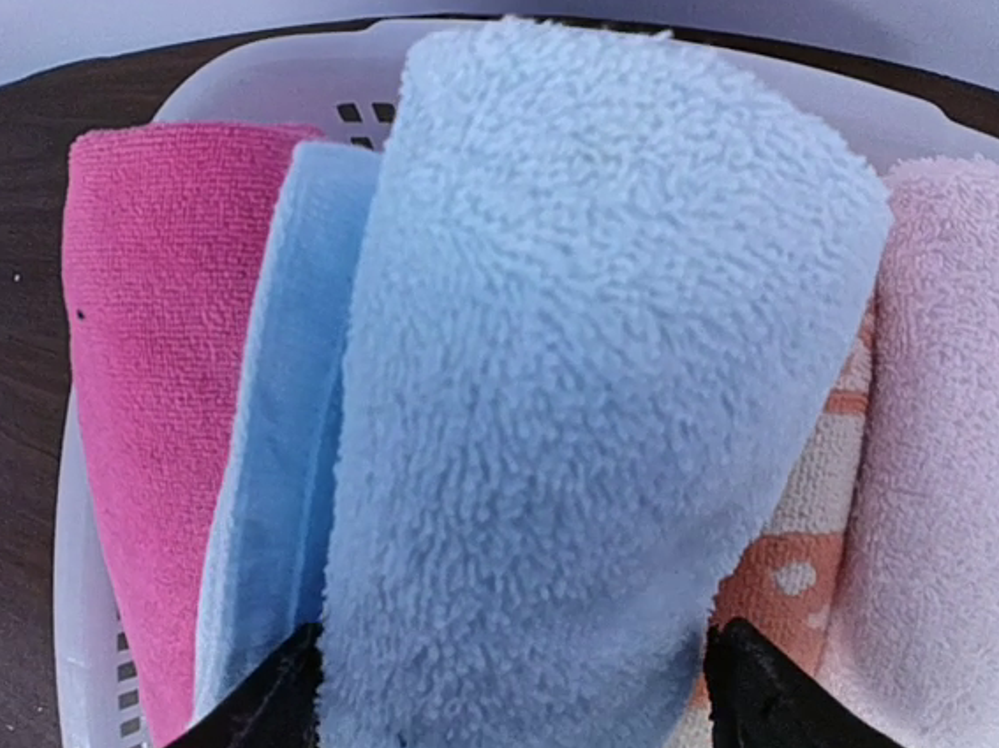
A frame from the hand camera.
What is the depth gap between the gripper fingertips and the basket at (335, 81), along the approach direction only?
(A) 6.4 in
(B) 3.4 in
B
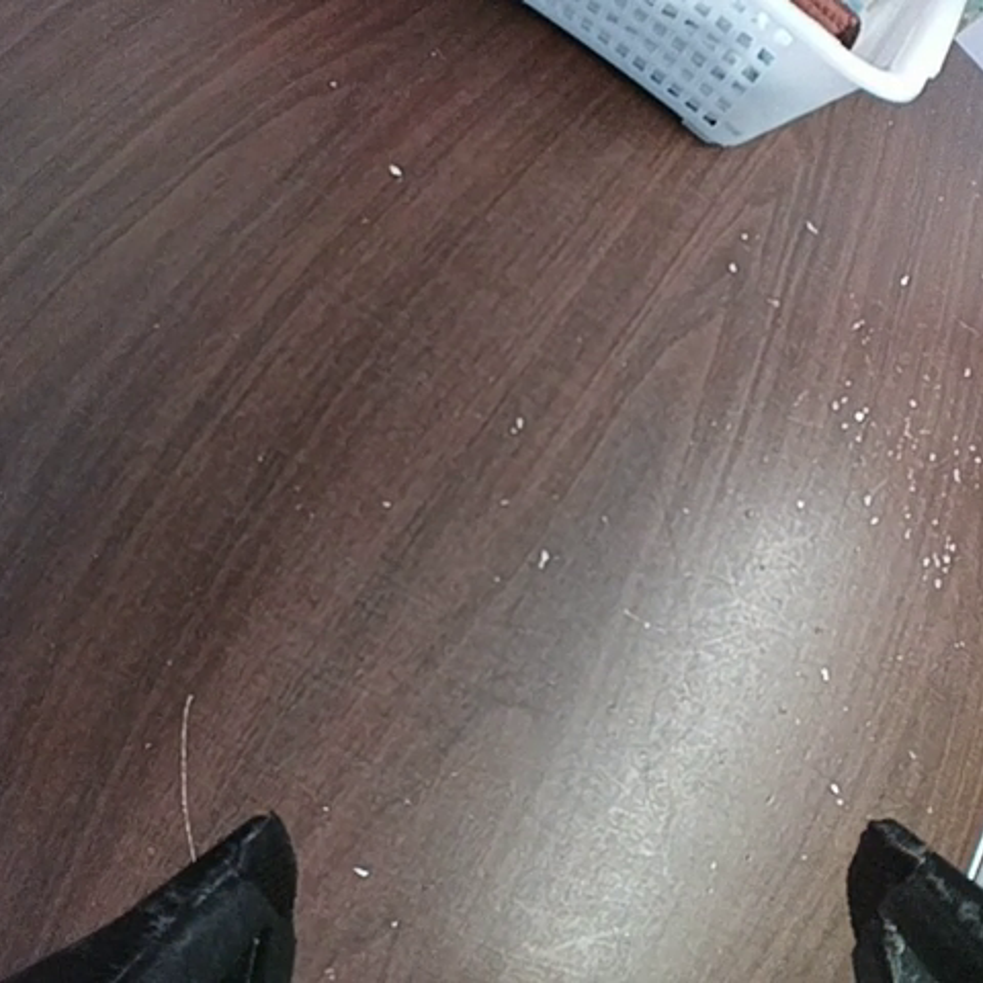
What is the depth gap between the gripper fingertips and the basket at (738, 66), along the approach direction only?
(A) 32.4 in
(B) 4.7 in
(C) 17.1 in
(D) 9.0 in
D
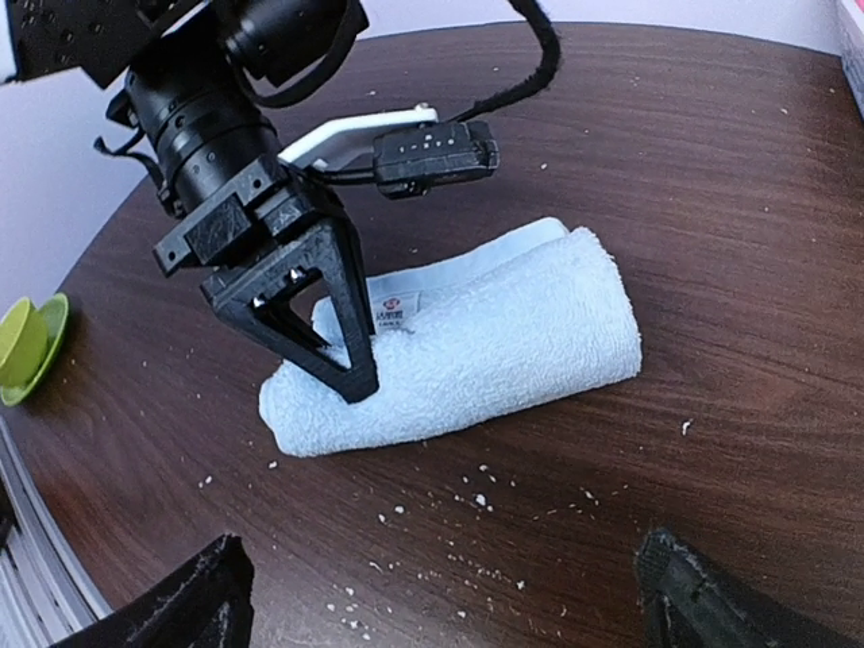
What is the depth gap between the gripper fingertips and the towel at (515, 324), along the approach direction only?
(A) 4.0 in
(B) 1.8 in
A
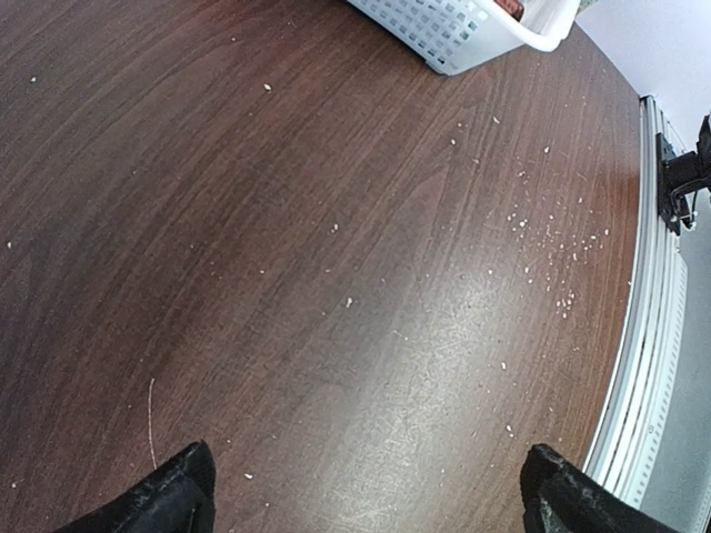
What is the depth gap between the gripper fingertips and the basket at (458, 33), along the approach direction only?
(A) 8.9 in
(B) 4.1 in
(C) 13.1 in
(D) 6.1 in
A
